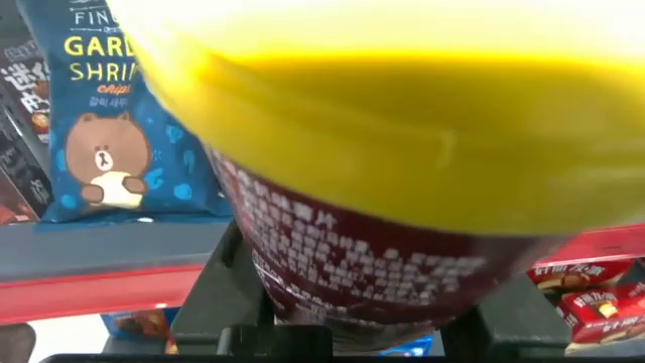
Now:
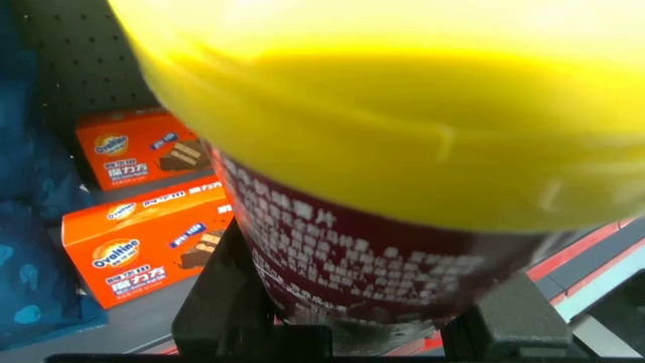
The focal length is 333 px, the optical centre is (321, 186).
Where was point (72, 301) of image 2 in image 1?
[213, 196]
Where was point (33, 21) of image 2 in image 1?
out of view
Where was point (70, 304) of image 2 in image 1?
[212, 197]
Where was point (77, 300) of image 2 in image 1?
[217, 198]
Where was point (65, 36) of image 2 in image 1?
out of view
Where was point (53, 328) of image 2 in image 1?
[197, 213]
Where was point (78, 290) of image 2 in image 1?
[219, 192]
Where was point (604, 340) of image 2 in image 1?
out of view
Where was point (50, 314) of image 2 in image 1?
[197, 198]
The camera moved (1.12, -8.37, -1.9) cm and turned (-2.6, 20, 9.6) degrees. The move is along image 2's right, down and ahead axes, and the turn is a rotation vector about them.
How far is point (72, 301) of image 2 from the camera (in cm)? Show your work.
In image 1: (213, 196)
Lens distortion: small
With the camera's turn undone = (213, 196) rotated by (2.6, -20, -9.6) degrees = (65, 214)
Shift in y = 214 - 301 = -87 px
Pixels from centre = 214 - 186 = 28 px
Depth = (focal length × move down - pixels from centre × move ahead) / shift = (333 × (-8.37) - 28 × (-1.9)) / (-87) = (-2787.21 - (-53.2)) / (-87) = -2734.01 / (-87) = 31.4 cm
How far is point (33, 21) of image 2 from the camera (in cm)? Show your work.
In image 1: out of view, so can't triangulate
Estimated depth ≈ 34.3 cm
